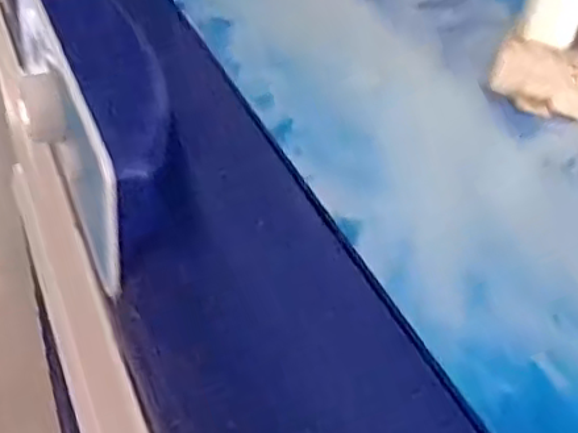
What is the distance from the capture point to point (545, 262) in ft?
1.050

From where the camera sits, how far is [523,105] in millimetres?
399

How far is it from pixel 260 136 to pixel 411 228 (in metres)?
0.088

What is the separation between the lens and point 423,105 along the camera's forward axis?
1.323 feet

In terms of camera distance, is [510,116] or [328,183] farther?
[510,116]

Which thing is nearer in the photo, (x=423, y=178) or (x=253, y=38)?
(x=423, y=178)

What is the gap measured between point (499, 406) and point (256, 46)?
0.253 metres

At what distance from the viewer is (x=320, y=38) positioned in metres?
0.449

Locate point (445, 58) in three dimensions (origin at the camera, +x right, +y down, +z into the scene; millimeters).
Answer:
(91, -92, 439)

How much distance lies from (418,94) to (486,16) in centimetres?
9.2

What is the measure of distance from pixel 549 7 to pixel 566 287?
0.152 m

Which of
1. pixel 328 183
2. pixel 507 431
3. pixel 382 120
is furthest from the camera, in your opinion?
pixel 382 120

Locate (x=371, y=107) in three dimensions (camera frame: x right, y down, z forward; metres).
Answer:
(0.044, -0.058, 0.399)

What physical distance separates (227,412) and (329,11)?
284 millimetres

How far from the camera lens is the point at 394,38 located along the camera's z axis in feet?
1.492

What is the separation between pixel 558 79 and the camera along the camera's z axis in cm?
38.9

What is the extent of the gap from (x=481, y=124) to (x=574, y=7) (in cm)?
7.5

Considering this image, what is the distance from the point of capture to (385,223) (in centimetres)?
33.1

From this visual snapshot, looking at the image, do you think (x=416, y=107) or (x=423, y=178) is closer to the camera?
(x=423, y=178)

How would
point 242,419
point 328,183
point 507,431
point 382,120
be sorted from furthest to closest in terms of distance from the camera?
point 382,120
point 328,183
point 242,419
point 507,431

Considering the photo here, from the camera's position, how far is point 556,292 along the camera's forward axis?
306mm

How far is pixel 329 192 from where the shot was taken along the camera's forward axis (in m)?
0.342

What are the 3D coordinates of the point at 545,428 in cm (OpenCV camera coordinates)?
(8.6, 7.1, 26.2)
